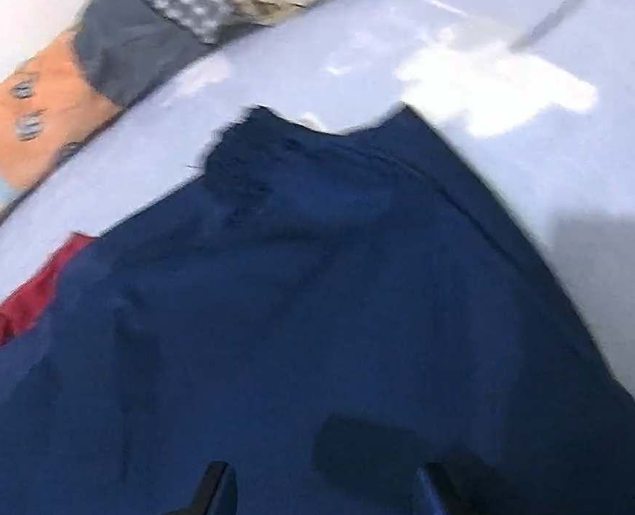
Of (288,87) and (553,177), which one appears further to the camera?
(288,87)

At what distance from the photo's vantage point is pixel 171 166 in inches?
13.60

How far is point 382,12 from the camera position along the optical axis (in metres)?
0.353

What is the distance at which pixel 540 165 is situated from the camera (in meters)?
0.193

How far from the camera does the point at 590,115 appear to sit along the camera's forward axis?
0.199 meters

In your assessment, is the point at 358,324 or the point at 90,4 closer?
the point at 358,324

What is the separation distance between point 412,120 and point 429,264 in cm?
9.8

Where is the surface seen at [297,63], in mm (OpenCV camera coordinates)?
(-16, -165, 354)

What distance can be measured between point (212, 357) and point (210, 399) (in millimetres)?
19

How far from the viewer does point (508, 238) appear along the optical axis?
158 mm

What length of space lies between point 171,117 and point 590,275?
38.3 cm

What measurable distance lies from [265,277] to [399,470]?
0.106m

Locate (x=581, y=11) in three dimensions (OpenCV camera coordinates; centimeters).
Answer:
(19.1, -19.8, 25.8)

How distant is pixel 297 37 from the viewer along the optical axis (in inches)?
15.34

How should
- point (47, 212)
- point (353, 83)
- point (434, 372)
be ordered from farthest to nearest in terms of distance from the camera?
1. point (47, 212)
2. point (353, 83)
3. point (434, 372)

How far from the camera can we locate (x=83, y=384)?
0.208m

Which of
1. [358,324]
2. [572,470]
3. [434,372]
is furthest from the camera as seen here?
[358,324]

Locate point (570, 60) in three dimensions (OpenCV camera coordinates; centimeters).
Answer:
(15.2, -13.2, 22.9)

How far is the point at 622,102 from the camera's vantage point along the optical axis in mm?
195

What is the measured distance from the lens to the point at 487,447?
0.119 m

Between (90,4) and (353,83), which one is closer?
(353,83)

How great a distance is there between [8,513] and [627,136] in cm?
39.7

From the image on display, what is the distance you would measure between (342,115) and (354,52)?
0.084 m
